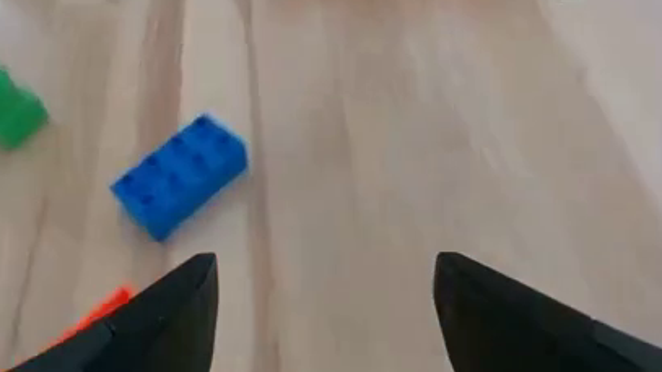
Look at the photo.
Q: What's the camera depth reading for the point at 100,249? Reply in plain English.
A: 251 mm, roughly.
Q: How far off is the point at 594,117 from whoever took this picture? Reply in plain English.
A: 299 mm from the camera.
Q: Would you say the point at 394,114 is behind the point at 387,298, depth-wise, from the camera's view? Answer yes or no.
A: yes
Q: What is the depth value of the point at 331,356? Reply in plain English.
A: The depth is 224 mm.
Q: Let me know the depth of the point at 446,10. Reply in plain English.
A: The point at 446,10 sits about 353 mm away.
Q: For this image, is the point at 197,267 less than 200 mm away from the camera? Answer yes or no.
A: yes
